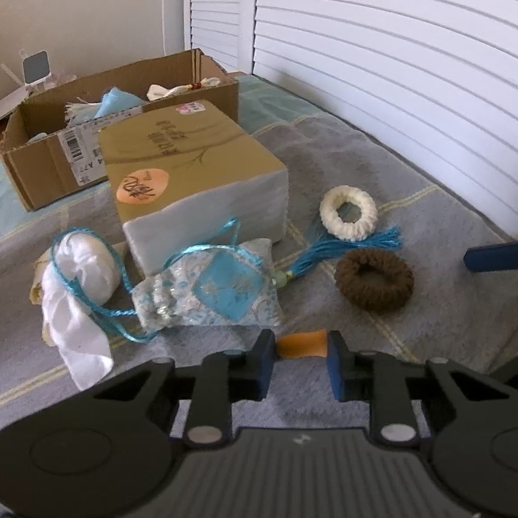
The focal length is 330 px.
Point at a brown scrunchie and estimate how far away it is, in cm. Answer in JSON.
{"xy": [392, 293], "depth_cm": 18.0}
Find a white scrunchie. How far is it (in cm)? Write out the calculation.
Position in the image: (357, 231)
Endpoints: (319, 206), (376, 220)
Apparent size = sqrt((376 - 319)^2 + (220 - 206)^2) = 59 px
Physical size: about 4.1 cm
Distance from the camera = focal length * physical size / apparent size = 330 * 4.1 / 59 = 22.9 cm
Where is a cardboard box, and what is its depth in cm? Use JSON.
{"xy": [186, 171], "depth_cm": 16.7}
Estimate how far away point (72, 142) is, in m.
0.209
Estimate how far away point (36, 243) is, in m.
0.201
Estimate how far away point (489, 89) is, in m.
0.218
